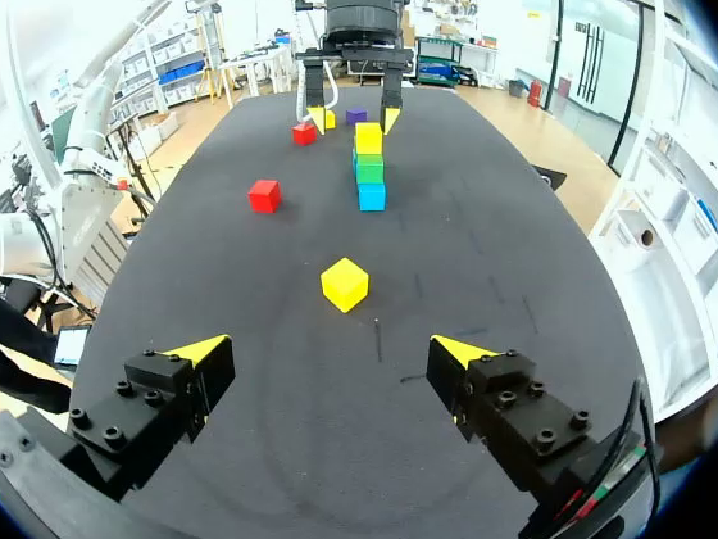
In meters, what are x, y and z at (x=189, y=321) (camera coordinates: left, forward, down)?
(0.169, 0.232, 0.056)

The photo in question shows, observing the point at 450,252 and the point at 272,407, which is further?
the point at 450,252

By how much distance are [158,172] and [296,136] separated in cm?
232.7

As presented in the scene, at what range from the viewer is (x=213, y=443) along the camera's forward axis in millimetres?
162

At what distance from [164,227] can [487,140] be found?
600mm

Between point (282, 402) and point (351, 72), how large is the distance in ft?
12.679

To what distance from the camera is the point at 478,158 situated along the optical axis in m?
0.411

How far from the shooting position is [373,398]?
0.195 metres

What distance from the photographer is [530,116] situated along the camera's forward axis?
263.1cm

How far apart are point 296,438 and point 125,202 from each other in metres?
2.453

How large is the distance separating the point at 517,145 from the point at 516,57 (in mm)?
2854

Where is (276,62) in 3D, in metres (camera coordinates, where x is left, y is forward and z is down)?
(0.751, 1.903, -1.929)

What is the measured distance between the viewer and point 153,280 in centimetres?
26.2

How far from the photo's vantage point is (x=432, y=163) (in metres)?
0.396

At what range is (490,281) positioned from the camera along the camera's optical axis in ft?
0.848

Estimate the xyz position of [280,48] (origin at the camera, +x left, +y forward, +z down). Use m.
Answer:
(0.743, 1.913, -2.155)

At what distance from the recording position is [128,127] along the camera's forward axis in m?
0.972

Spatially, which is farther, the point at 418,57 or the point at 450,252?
the point at 418,57

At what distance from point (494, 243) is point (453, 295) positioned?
9.7cm

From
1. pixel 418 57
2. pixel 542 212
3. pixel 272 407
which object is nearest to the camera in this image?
pixel 272 407

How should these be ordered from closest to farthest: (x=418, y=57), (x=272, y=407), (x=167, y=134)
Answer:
(x=272, y=407)
(x=167, y=134)
(x=418, y=57)

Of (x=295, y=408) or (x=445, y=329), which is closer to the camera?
(x=295, y=408)

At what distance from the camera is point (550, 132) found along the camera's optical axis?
7.728 feet
